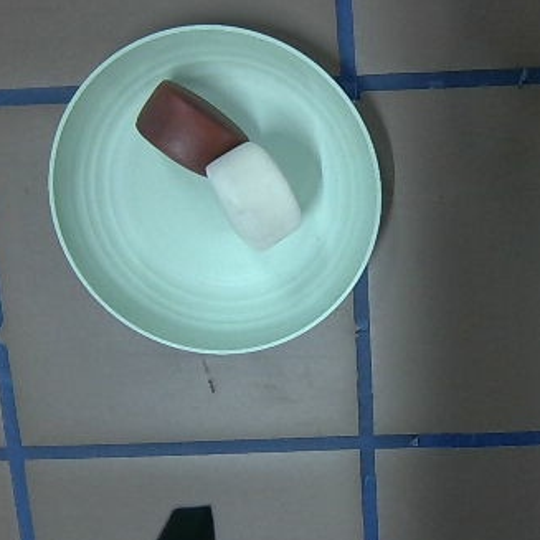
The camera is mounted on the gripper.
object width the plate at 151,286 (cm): 19.8
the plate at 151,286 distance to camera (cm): 48.5
